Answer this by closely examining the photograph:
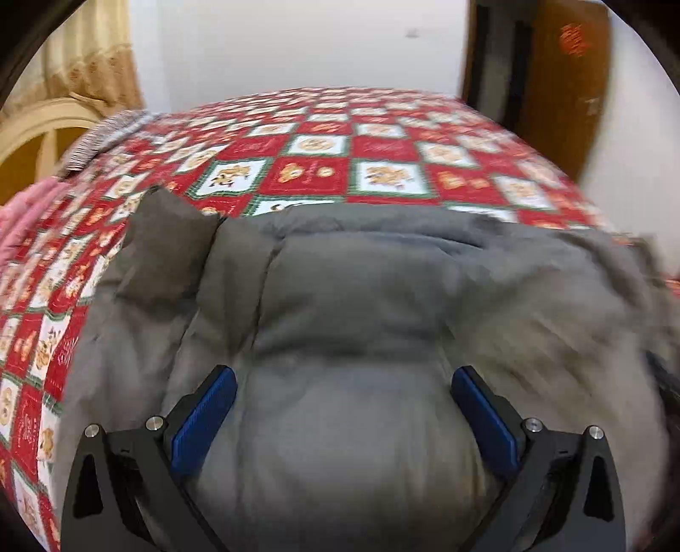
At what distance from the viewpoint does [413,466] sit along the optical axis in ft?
0.218

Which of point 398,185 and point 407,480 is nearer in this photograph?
point 407,480

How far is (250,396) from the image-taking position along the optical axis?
0.089 metres

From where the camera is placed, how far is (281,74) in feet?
4.414

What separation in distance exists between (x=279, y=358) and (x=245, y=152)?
320 millimetres

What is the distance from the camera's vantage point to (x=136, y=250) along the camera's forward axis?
95mm

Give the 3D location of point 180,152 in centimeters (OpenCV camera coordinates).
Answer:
(-30.1, -25.8, 36.4)

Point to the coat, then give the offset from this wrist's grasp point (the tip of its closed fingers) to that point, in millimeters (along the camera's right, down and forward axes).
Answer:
(349, 297), offset (3, -32, -30)

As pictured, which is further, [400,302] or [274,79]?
[274,79]

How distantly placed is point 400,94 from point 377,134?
592mm

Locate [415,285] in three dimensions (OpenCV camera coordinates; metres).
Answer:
(0.030, -0.003, 0.105)

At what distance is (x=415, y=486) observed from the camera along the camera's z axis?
0.061 meters

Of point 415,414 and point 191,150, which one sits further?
point 191,150

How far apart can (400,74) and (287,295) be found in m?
2.055

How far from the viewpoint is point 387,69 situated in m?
1.335

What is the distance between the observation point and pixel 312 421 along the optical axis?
0.081 metres

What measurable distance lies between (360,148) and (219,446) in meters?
0.339

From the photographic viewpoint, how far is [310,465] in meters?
0.067
